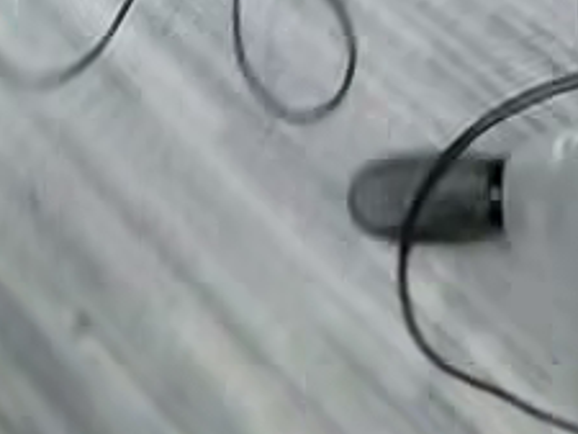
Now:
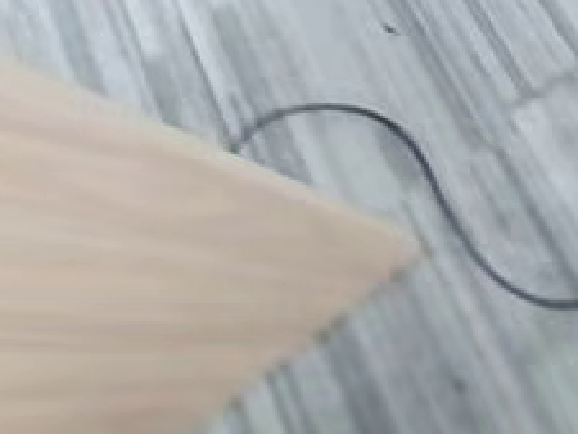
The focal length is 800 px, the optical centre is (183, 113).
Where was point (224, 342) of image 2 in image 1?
out of view
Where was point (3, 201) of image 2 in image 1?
out of view
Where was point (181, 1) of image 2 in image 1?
out of view
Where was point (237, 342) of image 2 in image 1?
out of view
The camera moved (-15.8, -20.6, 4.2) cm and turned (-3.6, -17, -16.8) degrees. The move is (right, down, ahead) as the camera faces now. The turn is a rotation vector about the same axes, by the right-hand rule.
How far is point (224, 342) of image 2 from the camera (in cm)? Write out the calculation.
In image 1: out of view, so can't triangulate
Estimated depth ≈ 63.7 cm
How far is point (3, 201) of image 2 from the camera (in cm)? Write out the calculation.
In image 1: out of view, so can't triangulate
Estimated depth ≈ 33.7 cm
